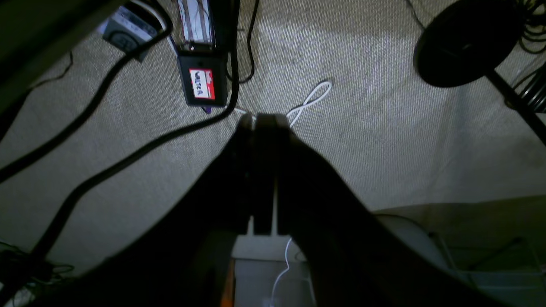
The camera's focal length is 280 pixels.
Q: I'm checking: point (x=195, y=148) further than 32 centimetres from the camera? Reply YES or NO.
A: YES
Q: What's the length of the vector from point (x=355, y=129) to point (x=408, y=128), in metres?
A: Roughly 0.132 metres
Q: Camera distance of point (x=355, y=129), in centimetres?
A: Roughly 68.9 centimetres
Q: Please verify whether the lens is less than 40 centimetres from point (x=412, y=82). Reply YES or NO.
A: NO
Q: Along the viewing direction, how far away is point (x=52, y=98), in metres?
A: Roughly 0.575 metres
